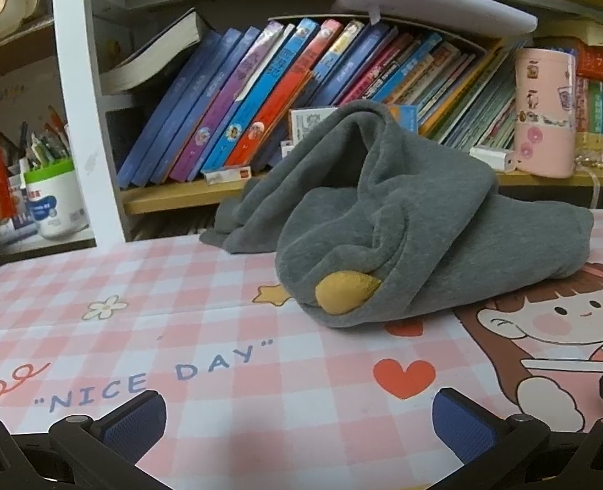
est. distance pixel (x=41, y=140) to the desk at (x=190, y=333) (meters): 0.49
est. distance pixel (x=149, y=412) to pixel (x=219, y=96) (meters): 0.43
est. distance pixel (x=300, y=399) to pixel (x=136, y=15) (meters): 0.55
